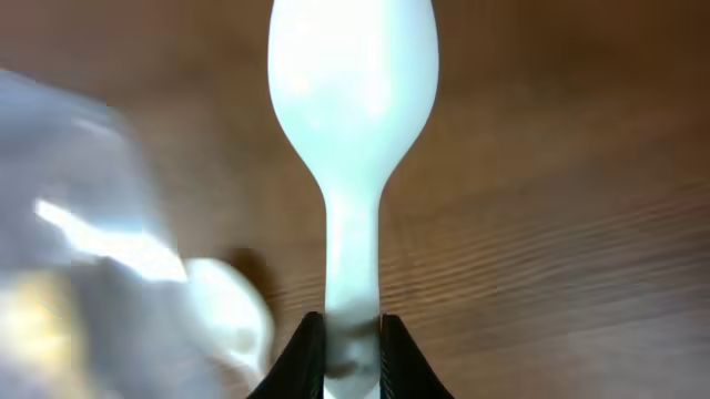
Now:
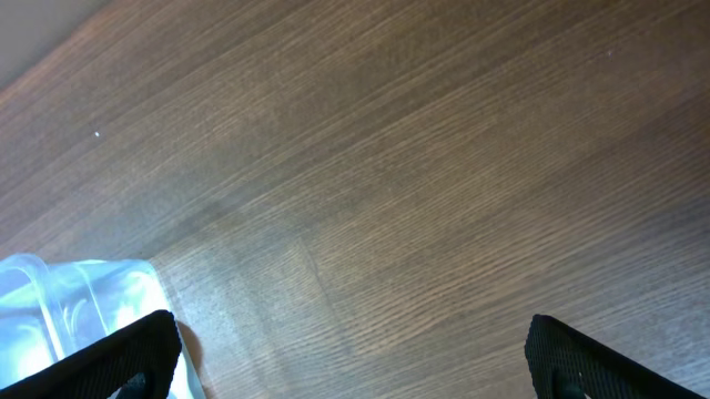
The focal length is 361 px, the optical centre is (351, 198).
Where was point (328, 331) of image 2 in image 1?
[382, 262]
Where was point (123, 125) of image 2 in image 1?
out of view
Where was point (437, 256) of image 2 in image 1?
[578, 176]
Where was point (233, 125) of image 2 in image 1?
out of view
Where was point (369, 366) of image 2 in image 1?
[436, 319]
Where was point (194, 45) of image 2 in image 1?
out of view
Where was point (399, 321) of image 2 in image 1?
[496, 263]
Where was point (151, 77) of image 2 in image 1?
out of view
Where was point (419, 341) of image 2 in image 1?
[519, 295]
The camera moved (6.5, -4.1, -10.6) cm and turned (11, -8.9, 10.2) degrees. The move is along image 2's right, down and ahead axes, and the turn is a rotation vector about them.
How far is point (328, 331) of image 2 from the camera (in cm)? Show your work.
Match in image 1: (382, 262)
Lens distortion: small
With the camera's turn undone = (382, 262) rotated by (-11, 8.9, -10.2) degrees = (461, 327)
Parallax in x = 461 - 328 = 133 px
Pixels from centre = 461 - 351 = 110 px
Depth = (focal length * move right - pixels from centre * move ahead) / parallax = (361 * 6.5 - 110 * (-10.6)) / 133 = (2346.5 - (-1166)) / 133 = 3512.5 / 133 = 26.4 cm
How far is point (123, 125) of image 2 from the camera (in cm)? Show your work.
Match in image 1: out of view, so can't triangulate
Depth ≈ 32.1 cm
